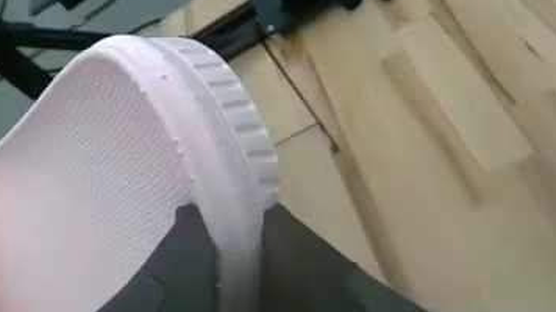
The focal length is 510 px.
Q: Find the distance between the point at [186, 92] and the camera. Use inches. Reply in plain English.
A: The point at [186, 92] has a depth from the camera of 4.2 inches.
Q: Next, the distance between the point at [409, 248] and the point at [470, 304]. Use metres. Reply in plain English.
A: The Euclidean distance from the point at [409, 248] to the point at [470, 304] measures 0.064 metres.
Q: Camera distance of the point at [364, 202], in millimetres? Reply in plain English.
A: The z-distance from the camera to the point at [364, 202] is 506 millimetres.
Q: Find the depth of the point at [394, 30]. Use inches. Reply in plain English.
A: From the lens, the point at [394, 30] is about 23.5 inches away.
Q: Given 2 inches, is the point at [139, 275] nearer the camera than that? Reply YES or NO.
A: NO
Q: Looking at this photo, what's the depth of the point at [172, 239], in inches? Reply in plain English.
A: Seen from the camera, the point at [172, 239] lies at a depth of 3.3 inches.
